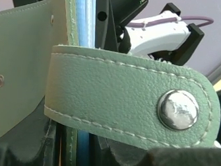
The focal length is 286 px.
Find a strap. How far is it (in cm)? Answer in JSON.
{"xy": [112, 92], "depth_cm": 9.0}
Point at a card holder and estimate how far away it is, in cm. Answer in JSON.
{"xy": [19, 69], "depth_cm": 15.5}
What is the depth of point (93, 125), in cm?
9.0
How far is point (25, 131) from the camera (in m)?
0.089
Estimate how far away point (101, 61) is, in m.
0.093
